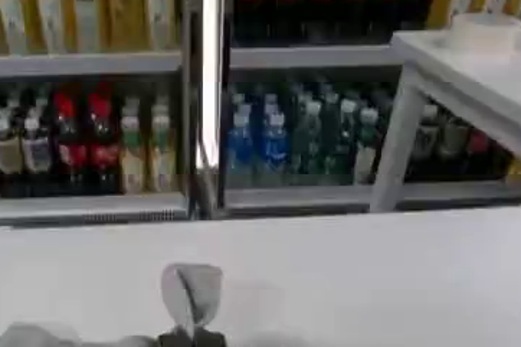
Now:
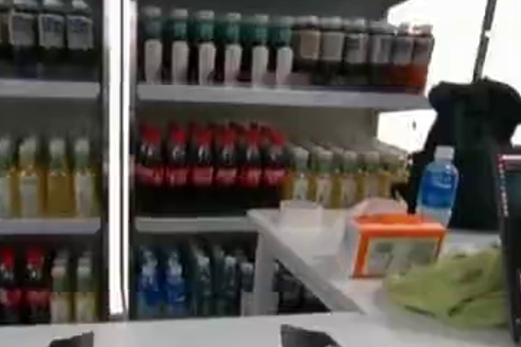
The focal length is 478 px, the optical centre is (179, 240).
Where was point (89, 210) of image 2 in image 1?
[167, 40]
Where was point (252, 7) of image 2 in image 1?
out of view
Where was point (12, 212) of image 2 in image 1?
[66, 44]
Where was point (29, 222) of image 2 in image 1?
[89, 58]
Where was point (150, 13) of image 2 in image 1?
out of view
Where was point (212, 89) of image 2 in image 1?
out of view
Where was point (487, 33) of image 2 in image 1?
out of view
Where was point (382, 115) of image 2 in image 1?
out of view
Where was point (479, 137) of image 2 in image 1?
out of view
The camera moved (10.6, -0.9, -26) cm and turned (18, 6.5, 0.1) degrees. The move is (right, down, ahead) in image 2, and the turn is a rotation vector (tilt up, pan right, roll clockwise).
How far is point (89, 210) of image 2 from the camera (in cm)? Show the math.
In image 1: (167, 40)
Lens distortion: small
With the camera's turn undone = (167, 40) rotated by (-18, -6.5, -0.1) degrees = (115, 200)
Parallax in x = 115 − 89 = 26 px
Pixels from centre = 115 − 179 = -64 px
Depth = (focal length × move right − pixels from centre × move ahead) / parallax = (478 × 10.6 − (-64) × (-26)) / 26 = (5066.8 − 1664) / 26 = 3402.8 / 26 = 130.9 cm
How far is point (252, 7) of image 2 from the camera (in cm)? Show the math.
In image 1: out of view, so can't triangulate
Depth ≈ 154.4 cm
